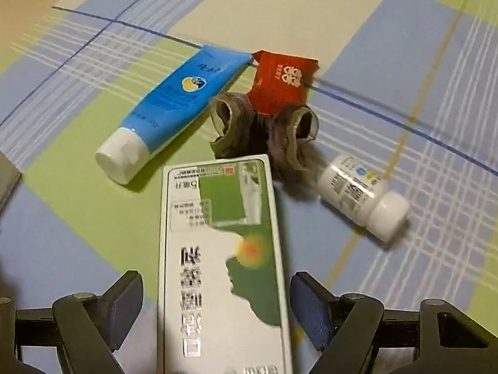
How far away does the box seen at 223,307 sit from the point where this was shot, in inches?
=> 5
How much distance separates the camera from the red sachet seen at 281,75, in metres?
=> 0.23
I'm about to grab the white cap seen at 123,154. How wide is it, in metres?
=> 0.03
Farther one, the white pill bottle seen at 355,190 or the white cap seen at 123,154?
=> white cap
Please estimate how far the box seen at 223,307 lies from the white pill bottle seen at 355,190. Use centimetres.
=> 9
